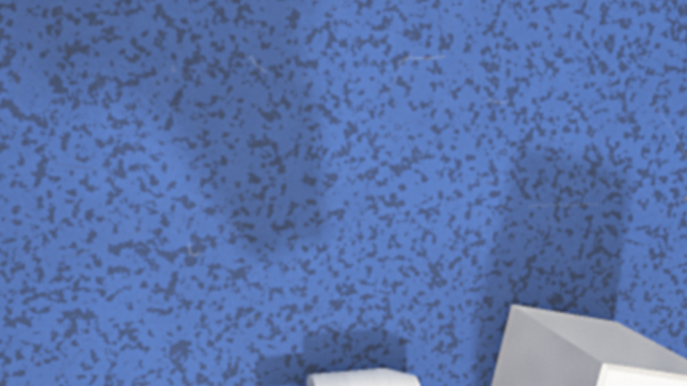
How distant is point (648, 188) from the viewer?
194 millimetres

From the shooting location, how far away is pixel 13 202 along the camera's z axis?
0.516 feet

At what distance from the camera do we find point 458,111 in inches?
7.03

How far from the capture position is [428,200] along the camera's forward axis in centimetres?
18.0

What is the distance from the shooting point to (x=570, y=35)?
183 mm

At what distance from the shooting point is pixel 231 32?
0.16 meters

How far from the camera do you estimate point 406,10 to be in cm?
17.2

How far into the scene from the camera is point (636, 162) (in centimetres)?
19.2

